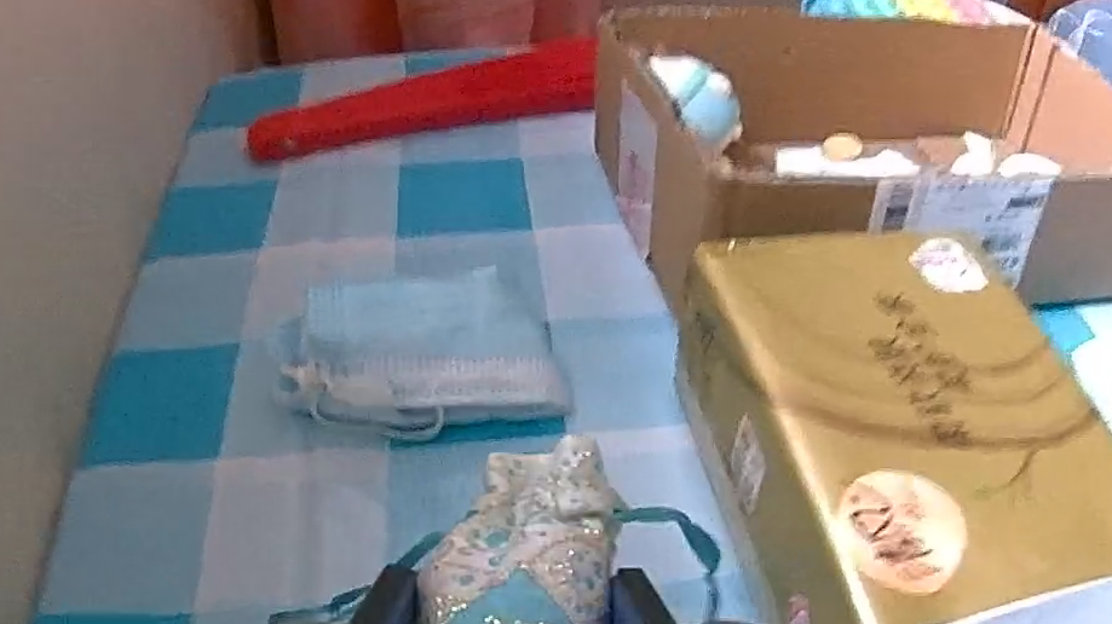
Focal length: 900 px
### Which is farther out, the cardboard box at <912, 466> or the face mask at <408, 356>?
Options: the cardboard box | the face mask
the face mask

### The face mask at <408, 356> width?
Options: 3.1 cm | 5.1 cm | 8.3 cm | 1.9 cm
5.1 cm

